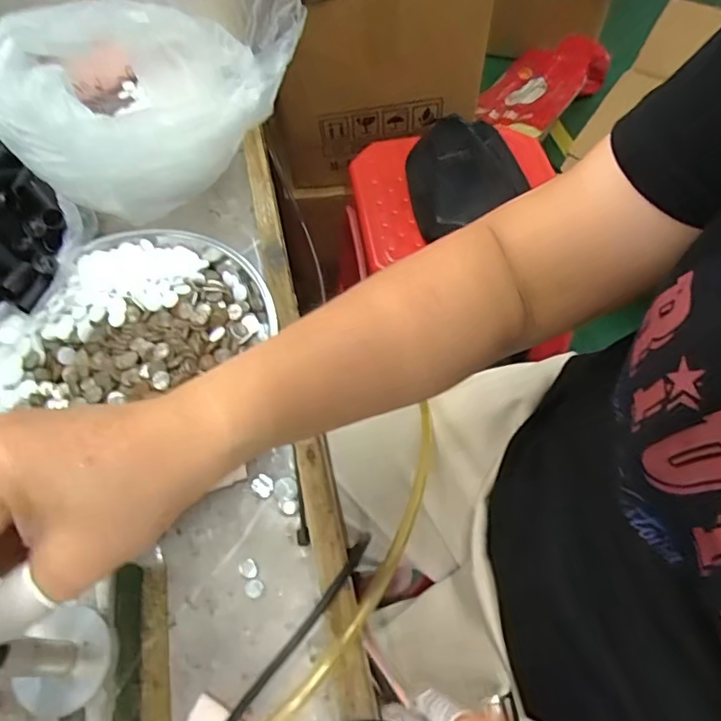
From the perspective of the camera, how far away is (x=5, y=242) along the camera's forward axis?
412mm

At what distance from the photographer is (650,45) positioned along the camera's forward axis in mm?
1152

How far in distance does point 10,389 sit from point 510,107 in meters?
1.381

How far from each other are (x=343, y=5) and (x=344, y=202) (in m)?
0.351

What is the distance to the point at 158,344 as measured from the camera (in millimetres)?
387

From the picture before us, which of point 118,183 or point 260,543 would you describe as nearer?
point 260,543

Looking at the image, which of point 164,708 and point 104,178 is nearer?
point 164,708

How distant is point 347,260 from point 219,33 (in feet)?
1.963

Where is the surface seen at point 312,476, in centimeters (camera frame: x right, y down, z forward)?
(-3.2, 7.5, 35.8)

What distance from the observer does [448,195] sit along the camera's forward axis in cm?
70.0

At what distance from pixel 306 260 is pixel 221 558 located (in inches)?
28.62

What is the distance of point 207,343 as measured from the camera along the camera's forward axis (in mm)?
391

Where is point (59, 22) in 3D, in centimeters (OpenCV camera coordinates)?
(-26.0, -29.2, 44.8)

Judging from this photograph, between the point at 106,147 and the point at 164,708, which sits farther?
the point at 106,147

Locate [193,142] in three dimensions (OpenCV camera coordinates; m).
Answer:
(-0.142, -0.186, 0.450)

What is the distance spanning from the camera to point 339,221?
99.8 centimetres

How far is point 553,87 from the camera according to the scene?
4.527ft

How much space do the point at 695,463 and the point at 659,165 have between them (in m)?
0.127

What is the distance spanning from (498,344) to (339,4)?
0.557 metres

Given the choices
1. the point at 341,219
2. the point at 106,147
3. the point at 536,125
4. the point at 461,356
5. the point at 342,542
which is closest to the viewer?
the point at 461,356

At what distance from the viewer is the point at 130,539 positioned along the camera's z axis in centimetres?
20.2

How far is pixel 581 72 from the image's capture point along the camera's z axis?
1381mm

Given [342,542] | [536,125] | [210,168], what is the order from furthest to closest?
[536,125], [210,168], [342,542]
